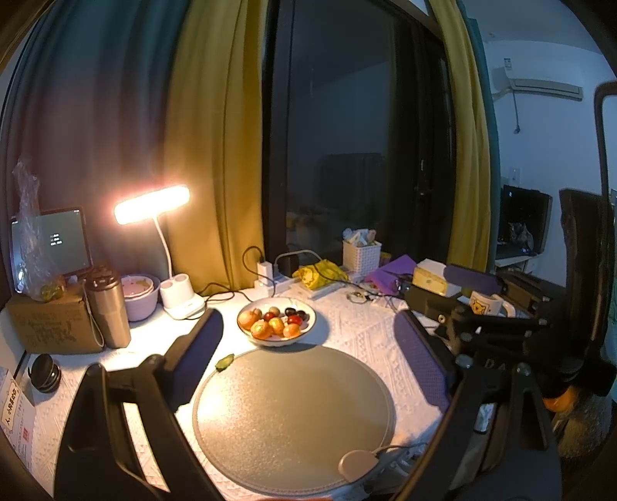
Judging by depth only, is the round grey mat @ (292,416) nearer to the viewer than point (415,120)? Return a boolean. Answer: true
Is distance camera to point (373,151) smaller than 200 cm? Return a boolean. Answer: true
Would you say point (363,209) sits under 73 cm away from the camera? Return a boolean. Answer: false
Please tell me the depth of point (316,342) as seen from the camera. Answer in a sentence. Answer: From the viewpoint of this photo, point (316,342) is 46.8 cm away.
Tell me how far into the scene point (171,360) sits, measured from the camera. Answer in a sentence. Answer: The depth of point (171,360) is 7.4 cm.
